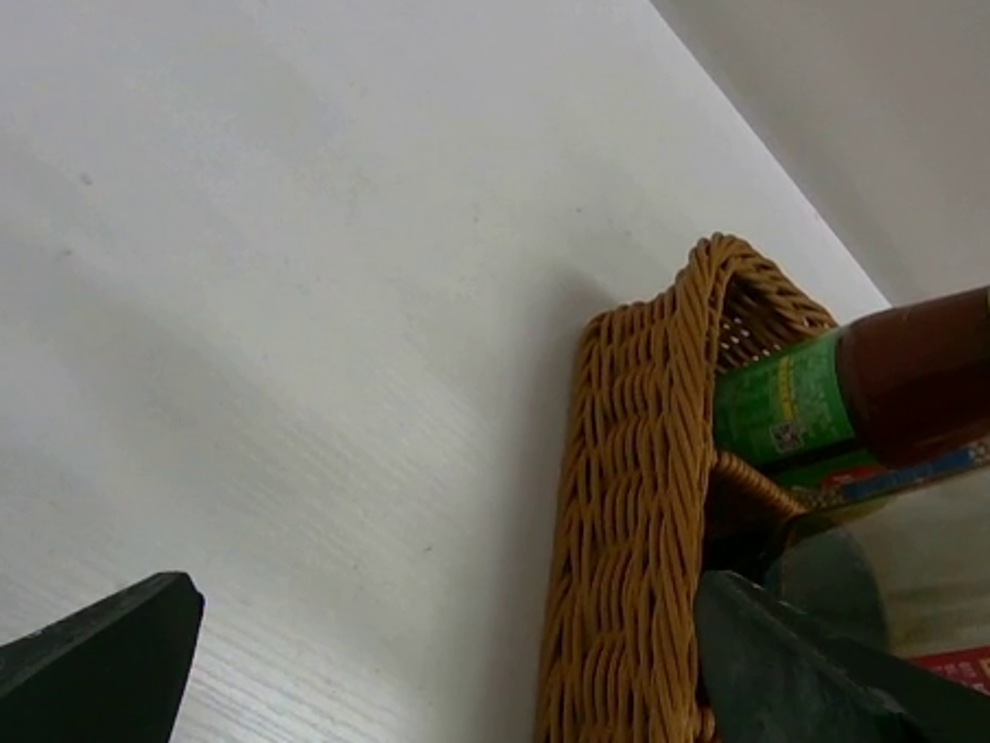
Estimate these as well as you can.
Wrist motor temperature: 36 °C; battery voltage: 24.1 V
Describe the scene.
A brown woven basket sits on a pale surface, holding a dark bottle with a green label and other containers. Much of the surface to its left is empty. Two dark gripper fingers show at the bottom of the view, one of them overlapping the basket.
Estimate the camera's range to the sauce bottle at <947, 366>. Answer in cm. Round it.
25
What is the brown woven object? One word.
Basket
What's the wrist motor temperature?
36 °C
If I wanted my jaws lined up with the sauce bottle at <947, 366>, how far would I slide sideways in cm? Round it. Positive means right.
15
